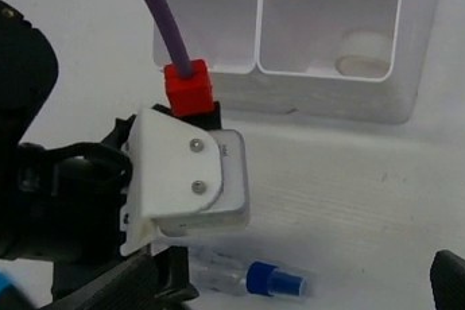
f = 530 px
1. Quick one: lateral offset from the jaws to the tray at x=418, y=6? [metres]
right 0.079 m
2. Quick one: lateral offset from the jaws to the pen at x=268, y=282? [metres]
left 0.019 m
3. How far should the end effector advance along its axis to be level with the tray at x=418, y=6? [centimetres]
23.1 cm
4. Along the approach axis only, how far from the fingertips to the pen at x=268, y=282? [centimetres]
10.0 cm
